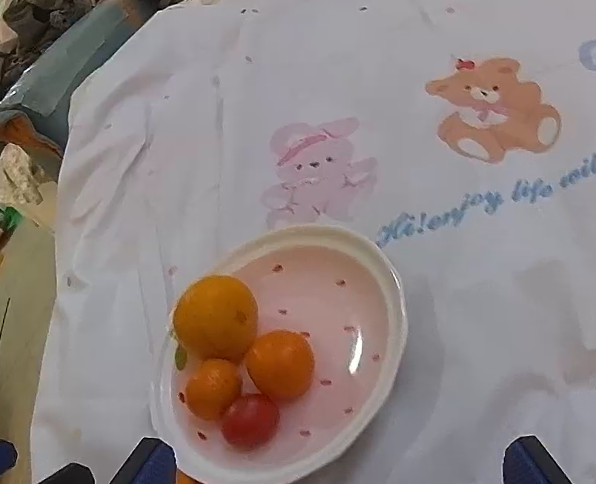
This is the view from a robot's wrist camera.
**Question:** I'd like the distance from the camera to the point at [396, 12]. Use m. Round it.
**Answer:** 0.52 m.

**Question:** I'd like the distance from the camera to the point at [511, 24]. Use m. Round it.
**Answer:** 0.41 m.

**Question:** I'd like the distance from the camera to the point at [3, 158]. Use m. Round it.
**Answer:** 0.82 m.

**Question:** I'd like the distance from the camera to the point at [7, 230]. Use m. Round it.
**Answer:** 2.35 m.

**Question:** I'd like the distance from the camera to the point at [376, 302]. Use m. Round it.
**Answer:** 0.29 m.

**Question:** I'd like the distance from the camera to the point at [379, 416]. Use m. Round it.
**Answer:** 0.24 m.

